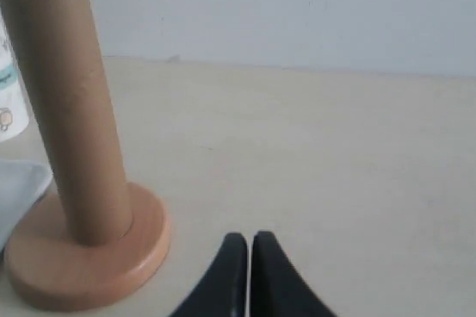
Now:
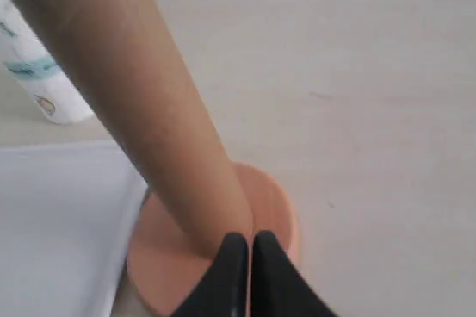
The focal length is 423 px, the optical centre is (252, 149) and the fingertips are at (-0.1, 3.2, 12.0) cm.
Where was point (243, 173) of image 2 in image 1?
[133, 189]
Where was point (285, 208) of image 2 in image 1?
[161, 221]
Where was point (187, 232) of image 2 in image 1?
[70, 216]
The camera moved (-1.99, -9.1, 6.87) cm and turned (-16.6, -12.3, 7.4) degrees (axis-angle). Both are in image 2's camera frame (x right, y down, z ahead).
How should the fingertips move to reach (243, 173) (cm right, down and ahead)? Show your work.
In image 1: (133, 189)
Lens distortion: small
Without the rotation = (133, 189) rotated by (16.6, 12.3, -7.4) degrees = (224, 75)
Shift in y = 75 - 173 = -98 px
Pixels from centre = 75 - 149 = -74 px
Depth = (focal length · move down - pixels from centre · move ahead) / shift = (423 · (-9.1) - (-74) · 6.87) / (-98) = (-3849.3 - (-508.38)) / (-98) = -3340.92 / (-98) = 34.1 cm
Right of the camera = (x - centre x) · depth / focal length = (243 - 252) · 34.1 / 423 = -0.7 cm
Down from the camera = (y - centre y) · depth / focal length = (173 - 149) · 34.1 / 423 = 1.9 cm
From the fingertips = (right, down, depth) - fingertips = (-0.7, 1.9, 34.1) - (-0.1, 3.2, 12.0) = (-0.6, -1.3, 22.1) cm
Between the fingers? no
